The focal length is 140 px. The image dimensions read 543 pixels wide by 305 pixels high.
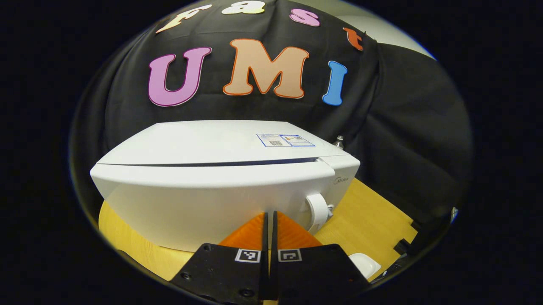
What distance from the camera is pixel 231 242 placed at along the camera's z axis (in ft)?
0.260

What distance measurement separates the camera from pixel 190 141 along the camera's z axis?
157mm

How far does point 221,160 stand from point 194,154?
34 mm

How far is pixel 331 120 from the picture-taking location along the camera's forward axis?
649 millimetres

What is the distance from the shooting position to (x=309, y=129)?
2.122 ft

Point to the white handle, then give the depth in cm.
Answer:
[317, 209], 13.1 cm

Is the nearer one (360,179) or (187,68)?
(187,68)

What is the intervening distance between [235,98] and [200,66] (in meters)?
0.222

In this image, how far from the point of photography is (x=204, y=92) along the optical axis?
41.9cm

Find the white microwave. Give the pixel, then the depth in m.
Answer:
[220,144], 0.161 m

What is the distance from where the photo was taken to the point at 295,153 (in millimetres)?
165

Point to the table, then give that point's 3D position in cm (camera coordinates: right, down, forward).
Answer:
(373,216), at (34.0, 23.1, 31.6)

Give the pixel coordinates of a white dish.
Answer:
(365, 264)

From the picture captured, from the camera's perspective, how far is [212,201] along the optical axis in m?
0.105

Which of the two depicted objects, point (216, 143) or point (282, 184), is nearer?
point (282, 184)

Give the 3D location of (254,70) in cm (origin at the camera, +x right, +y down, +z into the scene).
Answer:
(-6.9, -38.2, 43.3)

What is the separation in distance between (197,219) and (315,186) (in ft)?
0.434

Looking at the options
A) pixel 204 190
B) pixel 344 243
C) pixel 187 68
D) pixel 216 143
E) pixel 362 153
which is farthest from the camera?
pixel 362 153

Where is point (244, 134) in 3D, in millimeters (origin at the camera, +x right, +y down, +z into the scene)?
(-44, -39, 209)

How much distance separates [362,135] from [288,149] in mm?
818

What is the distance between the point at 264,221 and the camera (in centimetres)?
11.6
